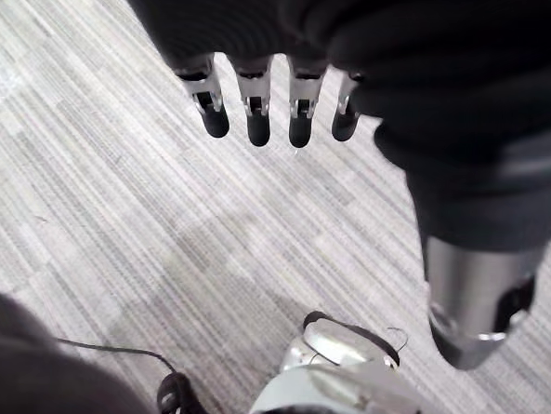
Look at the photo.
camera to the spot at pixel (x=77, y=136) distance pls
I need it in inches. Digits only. 25
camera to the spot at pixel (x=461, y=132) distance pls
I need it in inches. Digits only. 3
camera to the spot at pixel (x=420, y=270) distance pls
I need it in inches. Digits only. 21
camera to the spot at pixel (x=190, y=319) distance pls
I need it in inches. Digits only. 21
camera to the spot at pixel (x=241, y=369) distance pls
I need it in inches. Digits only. 20
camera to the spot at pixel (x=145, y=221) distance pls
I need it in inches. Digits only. 23
